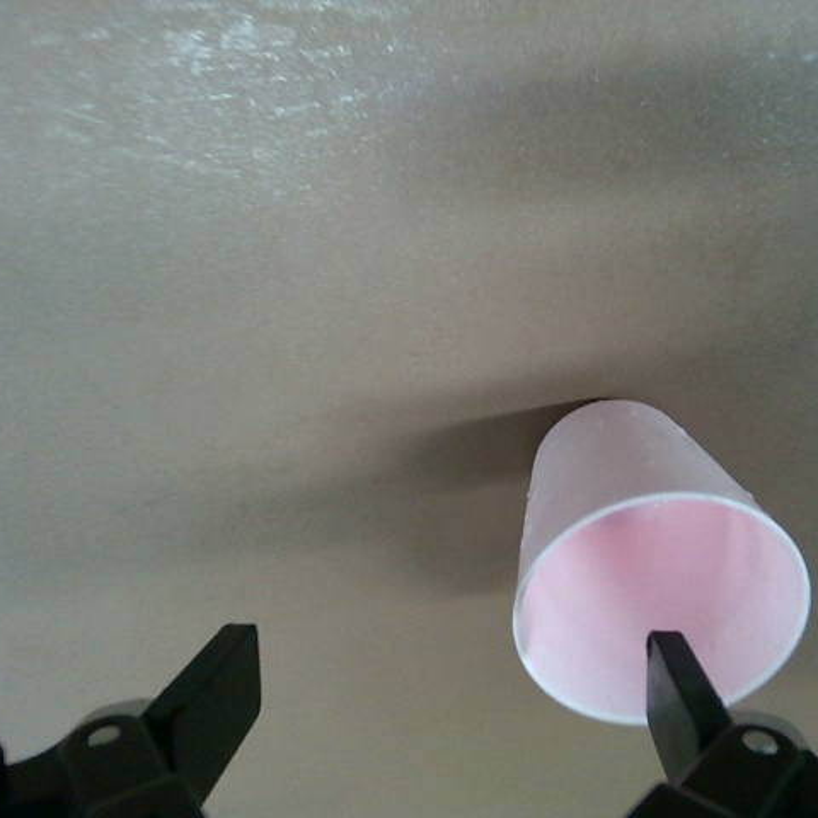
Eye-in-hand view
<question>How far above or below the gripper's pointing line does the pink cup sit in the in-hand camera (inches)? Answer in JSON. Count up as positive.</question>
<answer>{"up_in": 1.8}</answer>
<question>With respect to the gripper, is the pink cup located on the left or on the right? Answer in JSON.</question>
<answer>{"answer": "right"}</answer>
